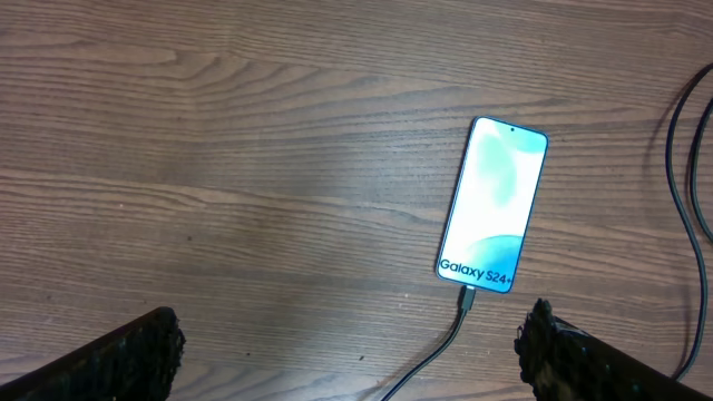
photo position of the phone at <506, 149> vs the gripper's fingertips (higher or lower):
higher
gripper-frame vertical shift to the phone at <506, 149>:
down by 34 millimeters
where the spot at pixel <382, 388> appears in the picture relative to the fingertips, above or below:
below
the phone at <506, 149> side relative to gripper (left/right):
right
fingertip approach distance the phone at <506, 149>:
257 millimeters
